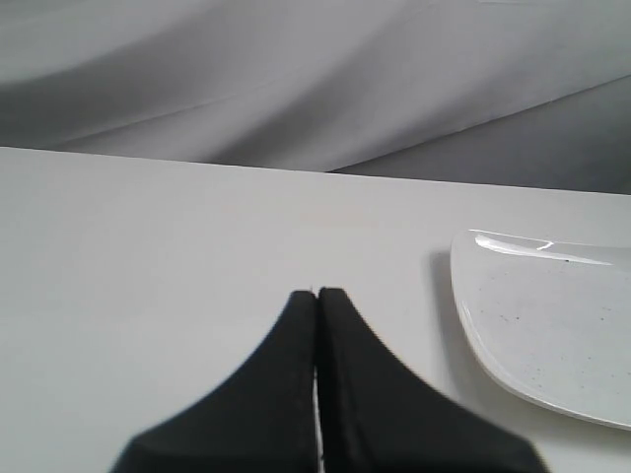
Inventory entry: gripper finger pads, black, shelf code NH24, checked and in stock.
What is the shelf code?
NH24
Given the plate at (552, 325) and the spot at pixel (482, 267), return the one closer to the camera.
plate at (552, 325)
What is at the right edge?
A shallow white tray or plate
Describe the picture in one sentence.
A dark gripper reaches over a white tabletop with a shallow white dish partly in view and grey fabric-like material behind.
how far away is the spot at pixel (526, 198) from the camera in this shot
Report lengths in centimeters. Round it.
59
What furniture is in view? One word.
Table
